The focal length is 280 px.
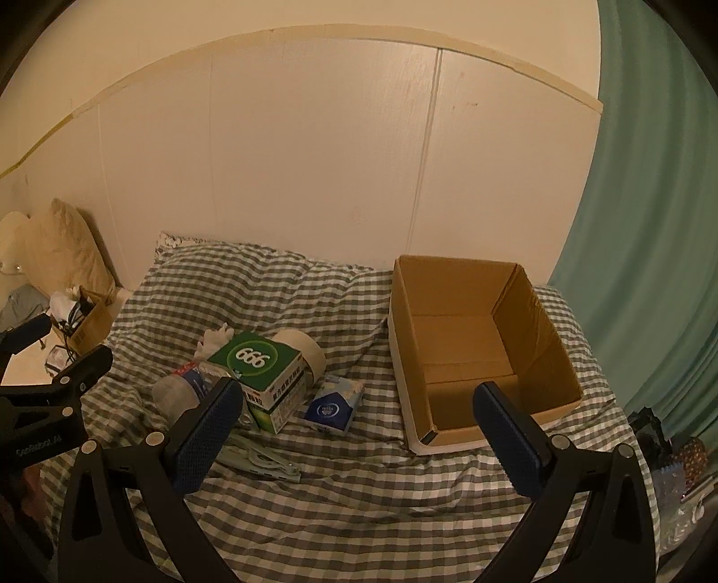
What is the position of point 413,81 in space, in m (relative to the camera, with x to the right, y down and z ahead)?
(0.080, -0.333, 0.319)

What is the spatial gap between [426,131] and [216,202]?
0.409 metres

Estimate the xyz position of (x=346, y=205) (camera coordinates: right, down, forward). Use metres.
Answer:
(-0.025, -0.163, 0.460)

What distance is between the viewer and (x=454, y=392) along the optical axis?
1.060 feet

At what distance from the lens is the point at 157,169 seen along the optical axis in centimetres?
42.5

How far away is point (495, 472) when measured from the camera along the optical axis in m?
0.240

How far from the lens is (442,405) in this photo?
12.23 inches

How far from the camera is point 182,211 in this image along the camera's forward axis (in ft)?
1.596

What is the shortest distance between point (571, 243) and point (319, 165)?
520mm

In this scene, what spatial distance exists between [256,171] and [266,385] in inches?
14.72

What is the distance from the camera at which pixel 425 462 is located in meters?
0.252

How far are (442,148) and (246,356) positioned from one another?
40.9 cm

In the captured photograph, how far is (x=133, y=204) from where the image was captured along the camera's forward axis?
476mm

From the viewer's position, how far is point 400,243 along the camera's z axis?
19.44 inches

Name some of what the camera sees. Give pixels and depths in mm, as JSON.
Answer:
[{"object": "grey-and-white checked bedcover", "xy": [350, 502], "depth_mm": 205}]

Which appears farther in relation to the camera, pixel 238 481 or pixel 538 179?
pixel 538 179

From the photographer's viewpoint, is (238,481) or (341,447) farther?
(341,447)

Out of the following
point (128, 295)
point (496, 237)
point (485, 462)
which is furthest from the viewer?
point (128, 295)
